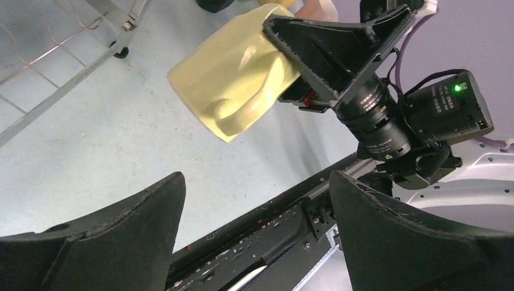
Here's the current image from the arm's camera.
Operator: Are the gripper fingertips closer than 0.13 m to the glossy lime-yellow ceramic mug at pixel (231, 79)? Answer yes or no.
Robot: Yes
